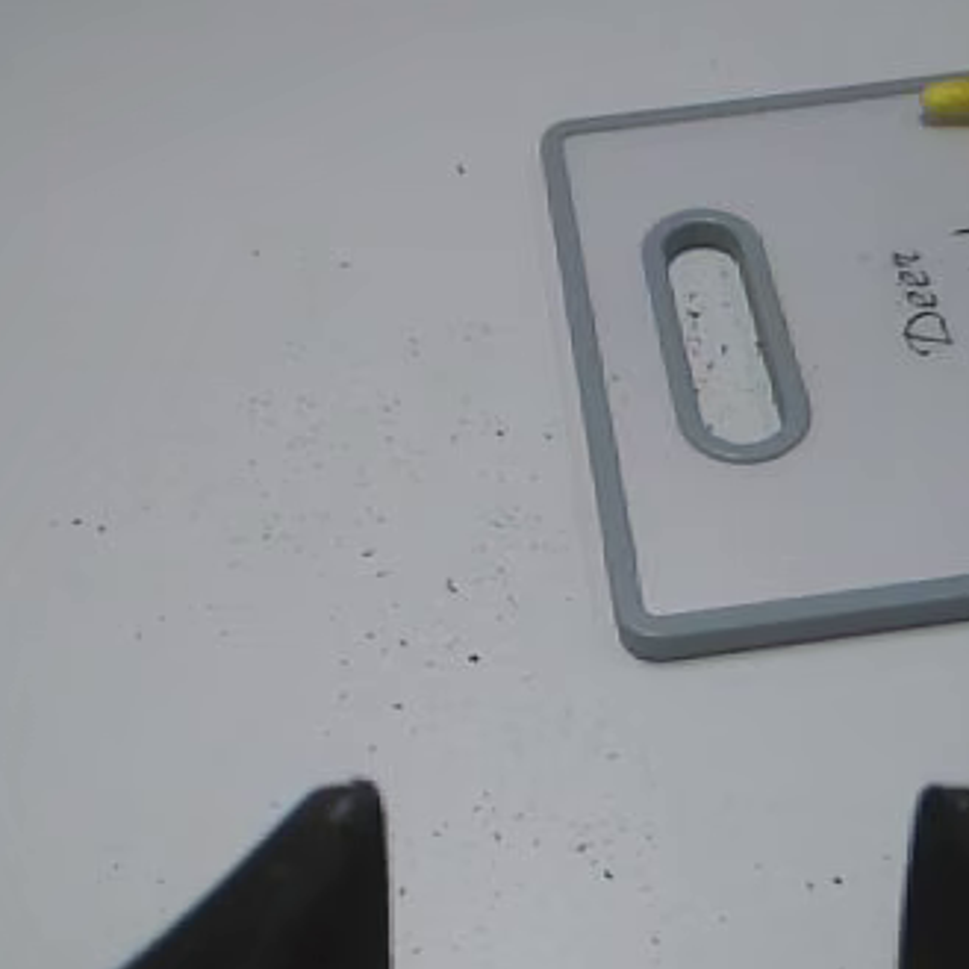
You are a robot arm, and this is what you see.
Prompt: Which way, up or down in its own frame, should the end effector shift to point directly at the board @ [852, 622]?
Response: down

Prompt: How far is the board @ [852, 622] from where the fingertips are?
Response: 278 millimeters

